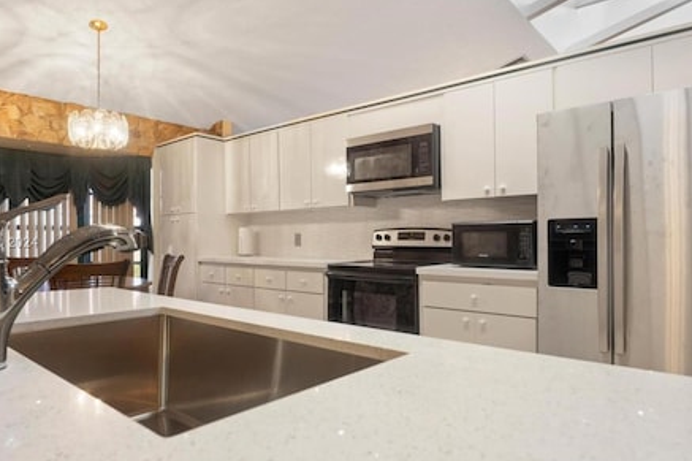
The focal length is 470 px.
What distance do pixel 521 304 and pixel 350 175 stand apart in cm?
165

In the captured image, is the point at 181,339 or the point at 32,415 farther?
the point at 181,339

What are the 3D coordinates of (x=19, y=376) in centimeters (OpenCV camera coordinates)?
(-48, 22, 69)

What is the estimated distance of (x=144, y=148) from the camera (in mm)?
5464

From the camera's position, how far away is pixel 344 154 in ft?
12.4

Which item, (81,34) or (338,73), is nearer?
(81,34)

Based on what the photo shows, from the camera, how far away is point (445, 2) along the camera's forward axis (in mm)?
3081

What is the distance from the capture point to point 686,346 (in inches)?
76.9

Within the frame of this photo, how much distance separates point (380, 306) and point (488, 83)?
1.56 m

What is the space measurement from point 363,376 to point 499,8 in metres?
3.16

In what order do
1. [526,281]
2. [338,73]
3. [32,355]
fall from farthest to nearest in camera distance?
[338,73] > [526,281] > [32,355]

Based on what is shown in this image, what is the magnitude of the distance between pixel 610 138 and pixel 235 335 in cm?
190

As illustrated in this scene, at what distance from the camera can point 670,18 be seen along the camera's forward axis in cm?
459

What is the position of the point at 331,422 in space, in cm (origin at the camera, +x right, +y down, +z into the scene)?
(-2, 22, 52)

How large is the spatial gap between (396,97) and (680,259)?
2.10m

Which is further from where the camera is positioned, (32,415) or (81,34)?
(81,34)

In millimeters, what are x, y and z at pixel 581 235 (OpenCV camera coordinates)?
(1111, 24, 2223)

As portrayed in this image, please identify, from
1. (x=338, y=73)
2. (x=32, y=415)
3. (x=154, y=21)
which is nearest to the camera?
(x=32, y=415)

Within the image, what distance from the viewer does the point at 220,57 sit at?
3.92 m

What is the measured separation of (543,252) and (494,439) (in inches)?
80.3

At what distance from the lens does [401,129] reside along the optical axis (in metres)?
3.34

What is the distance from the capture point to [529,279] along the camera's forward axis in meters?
2.43

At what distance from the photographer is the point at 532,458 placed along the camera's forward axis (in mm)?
442
